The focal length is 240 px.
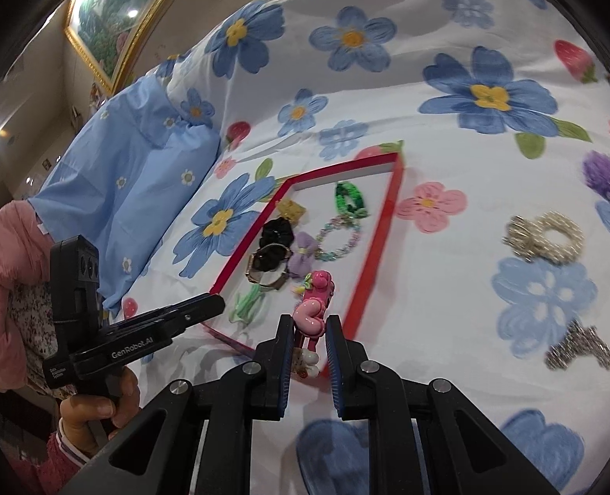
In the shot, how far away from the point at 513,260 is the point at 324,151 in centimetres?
39.6

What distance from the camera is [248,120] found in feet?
2.05

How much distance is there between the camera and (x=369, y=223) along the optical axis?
0.886ft

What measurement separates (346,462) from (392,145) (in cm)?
38.5

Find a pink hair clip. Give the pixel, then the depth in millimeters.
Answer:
(313,308), 127 millimeters

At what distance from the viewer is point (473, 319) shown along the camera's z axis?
14.4 centimetres

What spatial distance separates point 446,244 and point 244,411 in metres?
0.21

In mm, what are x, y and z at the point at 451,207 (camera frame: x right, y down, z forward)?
(156, -45, 221)

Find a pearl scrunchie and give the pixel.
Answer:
(543,241)

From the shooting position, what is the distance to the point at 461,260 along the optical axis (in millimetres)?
181

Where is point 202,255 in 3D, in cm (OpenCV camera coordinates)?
(-20.3, 1.3, 44.5)

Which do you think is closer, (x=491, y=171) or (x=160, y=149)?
(x=491, y=171)

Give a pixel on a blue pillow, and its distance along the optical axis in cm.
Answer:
(126, 179), 66.5 cm

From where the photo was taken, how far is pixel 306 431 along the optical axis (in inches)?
4.91

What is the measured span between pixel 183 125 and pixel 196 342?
80.8 centimetres

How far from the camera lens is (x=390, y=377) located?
2.62 inches

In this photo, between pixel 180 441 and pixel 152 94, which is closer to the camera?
pixel 180 441

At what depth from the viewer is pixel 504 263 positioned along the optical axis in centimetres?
15.3

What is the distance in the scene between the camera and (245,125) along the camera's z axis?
641mm
